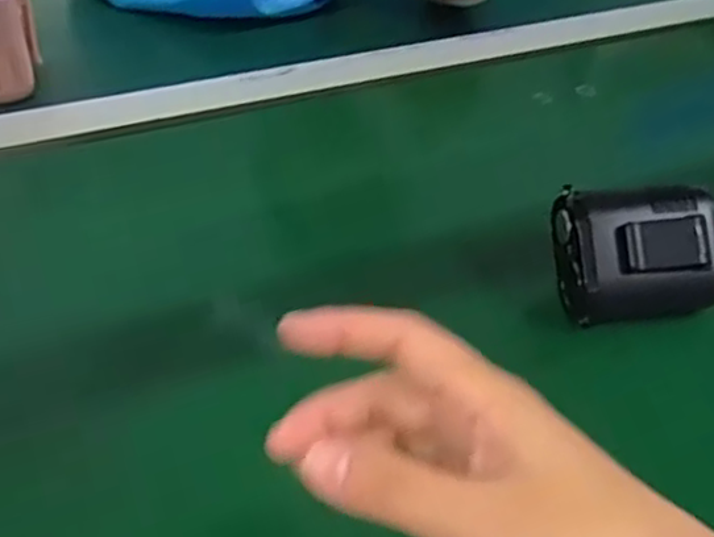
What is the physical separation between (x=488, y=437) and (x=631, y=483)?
1.54 inches

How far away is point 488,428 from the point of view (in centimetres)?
22.8

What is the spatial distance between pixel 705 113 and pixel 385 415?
1.044 m

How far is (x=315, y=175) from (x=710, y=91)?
0.545 meters

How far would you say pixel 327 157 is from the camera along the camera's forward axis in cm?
105.7

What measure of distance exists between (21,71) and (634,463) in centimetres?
125.7

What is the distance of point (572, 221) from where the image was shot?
435mm

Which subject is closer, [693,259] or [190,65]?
[693,259]

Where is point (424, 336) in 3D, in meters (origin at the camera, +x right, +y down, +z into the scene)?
(0.020, 0.020, 0.246)

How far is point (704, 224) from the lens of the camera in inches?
17.05

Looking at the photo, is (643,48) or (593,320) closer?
(593,320)

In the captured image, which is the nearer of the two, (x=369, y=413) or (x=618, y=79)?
(x=369, y=413)

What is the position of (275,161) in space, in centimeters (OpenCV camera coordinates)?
(-10.6, -14.0, 108.7)

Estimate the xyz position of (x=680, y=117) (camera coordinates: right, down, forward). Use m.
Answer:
(0.465, -0.217, 1.190)

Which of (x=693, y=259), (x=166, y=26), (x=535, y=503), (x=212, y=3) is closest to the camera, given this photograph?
(x=535, y=503)

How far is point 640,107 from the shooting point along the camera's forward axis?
1.217m

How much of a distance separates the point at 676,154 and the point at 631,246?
894 mm

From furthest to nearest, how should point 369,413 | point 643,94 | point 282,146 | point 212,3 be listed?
point 643,94 > point 282,146 > point 212,3 > point 369,413

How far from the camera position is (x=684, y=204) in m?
0.439

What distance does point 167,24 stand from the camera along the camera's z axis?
0.813 meters

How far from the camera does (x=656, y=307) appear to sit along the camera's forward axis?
43.9cm

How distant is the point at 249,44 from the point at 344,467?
0.684m

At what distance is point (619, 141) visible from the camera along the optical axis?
128.4 centimetres
